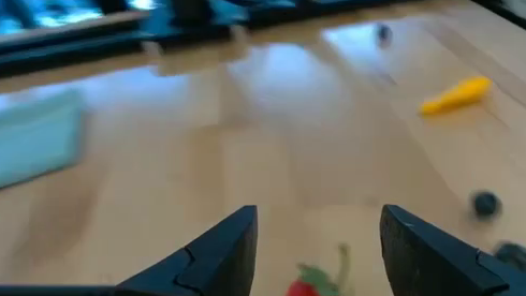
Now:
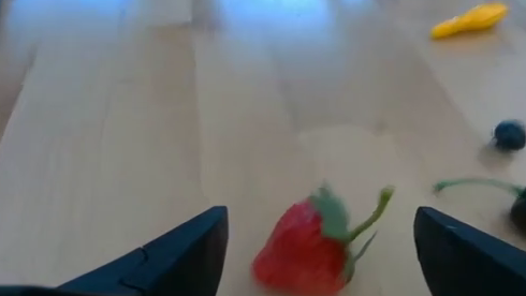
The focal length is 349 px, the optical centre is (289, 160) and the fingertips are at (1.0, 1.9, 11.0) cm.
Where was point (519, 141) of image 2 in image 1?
[491, 208]
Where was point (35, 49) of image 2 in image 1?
[109, 157]
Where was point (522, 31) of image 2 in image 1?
[507, 100]
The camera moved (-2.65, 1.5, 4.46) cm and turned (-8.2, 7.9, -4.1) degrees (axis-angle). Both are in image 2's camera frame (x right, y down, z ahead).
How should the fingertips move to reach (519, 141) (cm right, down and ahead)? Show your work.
Match in image 1: (491, 208)
Lens distortion: small
Without the rotation = (491, 208) rotated by (8.2, -7.9, 4.1) degrees = (427, 168)
Parallax in x = 427 - 519 = -92 px
Pixels from centre = 427 - 289 = 138 px
Depth = (focal length · move right - pixels from centre · move ahead) / parallax = (349 · (-2.65) - 138 · 4.46) / (-92) = (-924.85 - 615.48) / (-92) = -1540.33 / (-92) = 16.7 cm
Right of the camera = (x - centre x) · depth / focal length = (519 - 289) · 16.7 / 349 = 11.0 cm
Down from the camera = (y - centre y) · depth / focal length = (141 - 160) · 16.7 / 349 = -0.9 cm
Offset = (right, down, depth) - fingertips = (11.0, -0.9, 16.7) - (1.0, 1.9, 11.0) = (10.0, -2.8, 5.7) cm
Would the fingertips close on that exact spot? no
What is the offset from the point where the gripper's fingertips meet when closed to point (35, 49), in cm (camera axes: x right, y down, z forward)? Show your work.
Match in image 1: (109, 157)
Lens distortion: small
Without the rotation = (109, 157) rotated by (8.2, -7.9, 4.1) degrees = (42, 88)
Parallax in y = 88 - 49 = 39 px
Pixels from centre = 88 - 160 = -72 px
Depth = (focal length · move down - pixels from centre · move ahead) / parallax = (349 · 1.5 - (-72) · 4.46) / 39 = (523.5 - (-321.12)) / 39 = 844.62 / 39 = 21.7 cm
Right of the camera ≈ -16.0 cm
Down from the camera ≈ -7.0 cm
Offset = (right, down, depth) - fingertips = (-16.0, -7.0, 21.7) - (1.0, 1.9, 11.0) = (-17.0, -8.9, 10.7) cm
Would the fingertips close on that exact spot? no
